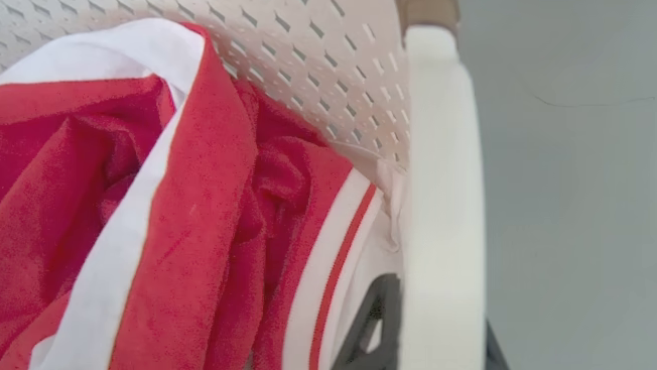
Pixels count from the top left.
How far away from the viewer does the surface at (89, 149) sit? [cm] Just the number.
18.9
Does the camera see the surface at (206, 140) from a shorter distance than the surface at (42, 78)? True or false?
True
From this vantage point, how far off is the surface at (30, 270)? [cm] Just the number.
18.4
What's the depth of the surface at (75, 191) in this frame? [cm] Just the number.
18.8
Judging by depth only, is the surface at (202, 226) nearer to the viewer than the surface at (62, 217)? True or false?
True
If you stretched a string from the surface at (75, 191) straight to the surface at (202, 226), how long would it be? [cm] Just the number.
6.2
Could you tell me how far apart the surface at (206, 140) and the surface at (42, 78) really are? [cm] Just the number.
7.3
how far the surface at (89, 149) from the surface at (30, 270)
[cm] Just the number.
4.5
